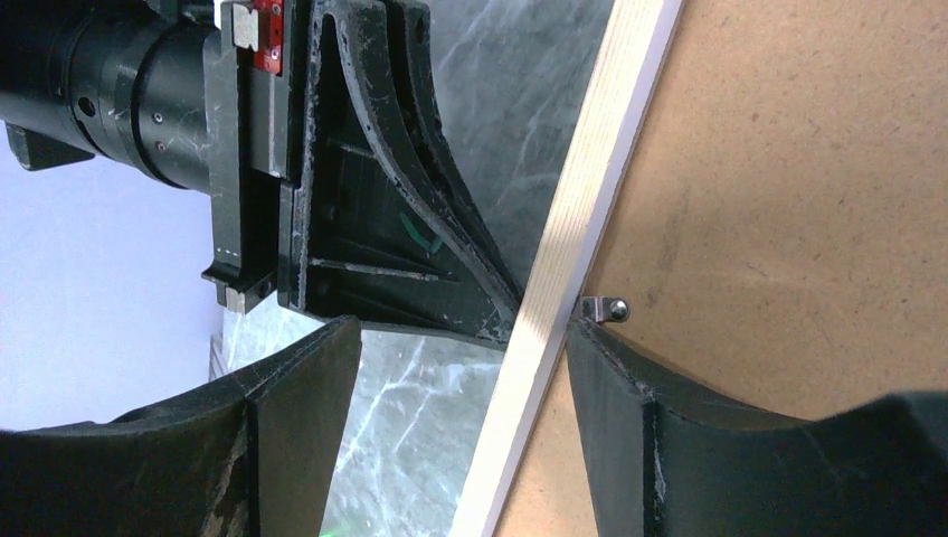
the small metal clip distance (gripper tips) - 0.04 metres.
